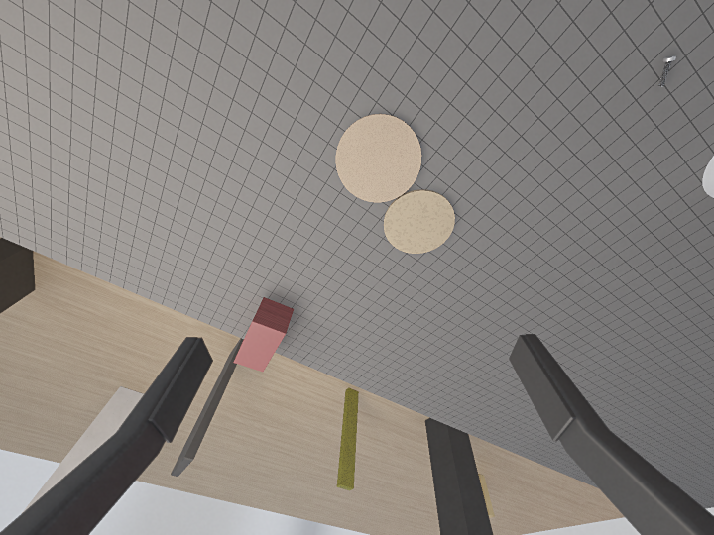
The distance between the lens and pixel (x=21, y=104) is 28.7 cm.
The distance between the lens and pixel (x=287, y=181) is 32.1 cm.
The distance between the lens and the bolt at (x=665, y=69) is 23.9 cm.
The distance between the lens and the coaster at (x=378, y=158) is 29.6 cm.
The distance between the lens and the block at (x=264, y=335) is 41.0 cm.
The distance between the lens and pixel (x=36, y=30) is 25.0 cm.
